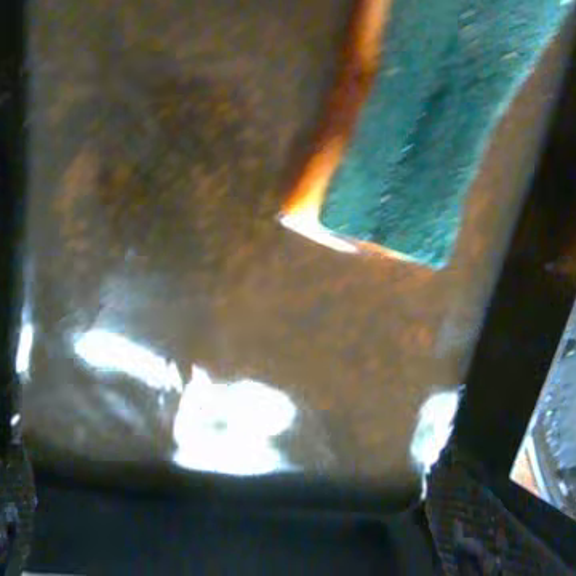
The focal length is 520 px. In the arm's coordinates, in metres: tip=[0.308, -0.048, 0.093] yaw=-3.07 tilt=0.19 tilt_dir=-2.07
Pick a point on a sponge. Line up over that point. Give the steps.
Sponge: at (420, 128)
Going straight down, the gripper lands at: (201, 301)
Gap right in the picture ≈ 0.065 m
Gap up in the picture ≈ 0.062 m
Picture right, in the arm's axes = (cos(yaw), sin(yaw)) = (cos(-3.07), sin(-3.07)) = (-0.997, -0.072)
Picture up, in the arm's axes = (-sin(yaw), cos(yaw)) = (0.072, -0.997)
Move = gap right * picture right + gap up * picture up = 0.065 * (-0.997, -0.072) + 0.062 * (0.072, -0.997) = (-0.060, -0.066) m
New position = tip + move = (0.308, -0.048) + (-0.060, -0.066) = (0.248, -0.114) m
Distance to move = sqrt((-0.060)^2 + (-0.066)^2) = 0.089 m
Lined up already (within 0.02 m)? 0.089 >= 0.02, so no
